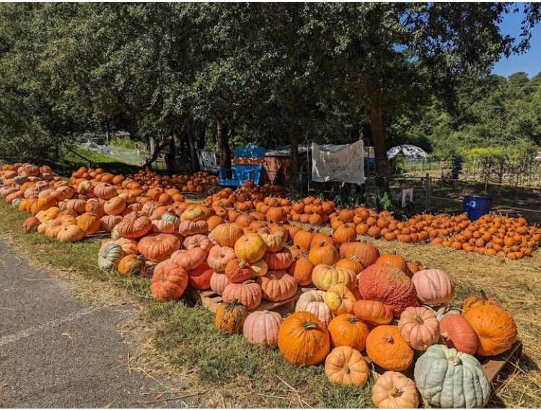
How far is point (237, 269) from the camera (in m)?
4.020
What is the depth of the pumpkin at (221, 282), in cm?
421.1
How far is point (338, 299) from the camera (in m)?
3.594
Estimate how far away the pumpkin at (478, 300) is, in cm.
346.9
